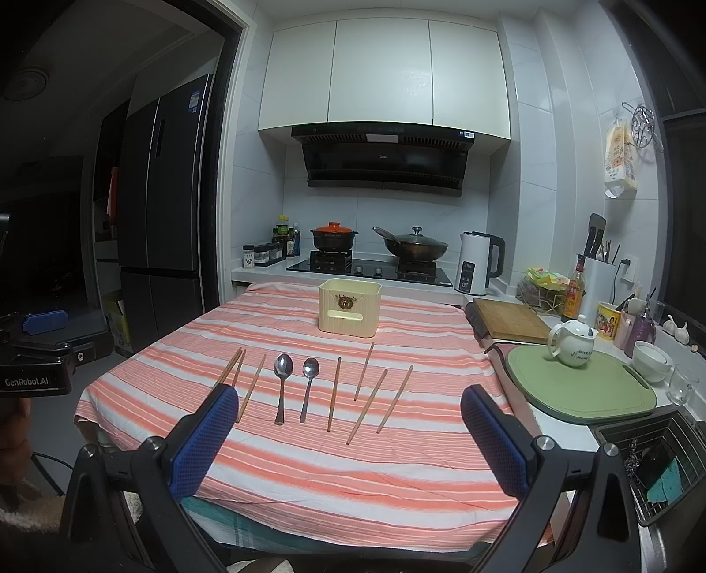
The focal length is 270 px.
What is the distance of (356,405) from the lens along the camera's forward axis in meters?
0.465

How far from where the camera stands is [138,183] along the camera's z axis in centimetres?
112.6

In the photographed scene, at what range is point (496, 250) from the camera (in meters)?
0.938

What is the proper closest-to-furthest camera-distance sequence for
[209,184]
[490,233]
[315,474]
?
[315,474], [209,184], [490,233]

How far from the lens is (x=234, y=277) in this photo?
119.5 cm

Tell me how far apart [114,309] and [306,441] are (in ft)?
6.844

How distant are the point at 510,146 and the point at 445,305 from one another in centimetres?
85.2

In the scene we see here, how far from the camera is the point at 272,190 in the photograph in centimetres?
146.3

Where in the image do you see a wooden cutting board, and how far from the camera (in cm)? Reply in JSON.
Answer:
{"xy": [512, 319], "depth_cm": 69.5}

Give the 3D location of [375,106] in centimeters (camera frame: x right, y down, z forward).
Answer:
(12.4, -93.2, 102.0)

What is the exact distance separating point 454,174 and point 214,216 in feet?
3.963

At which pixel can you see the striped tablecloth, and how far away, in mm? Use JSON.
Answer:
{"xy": [353, 467], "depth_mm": 325}

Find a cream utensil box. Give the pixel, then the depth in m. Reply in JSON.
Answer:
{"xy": [349, 307], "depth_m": 0.722}

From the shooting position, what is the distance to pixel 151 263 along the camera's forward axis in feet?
4.094

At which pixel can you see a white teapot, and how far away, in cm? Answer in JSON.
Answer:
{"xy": [571, 343], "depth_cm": 42.5}

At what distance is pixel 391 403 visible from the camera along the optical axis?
470 mm

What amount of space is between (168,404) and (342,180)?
1.498 meters

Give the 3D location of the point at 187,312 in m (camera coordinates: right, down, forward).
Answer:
(-0.847, 0.039, 1.249)

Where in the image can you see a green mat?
(578, 388)

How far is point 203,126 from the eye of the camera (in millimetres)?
946

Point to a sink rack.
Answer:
(652, 462)

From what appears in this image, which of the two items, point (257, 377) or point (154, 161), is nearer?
point (257, 377)

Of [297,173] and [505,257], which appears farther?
[297,173]
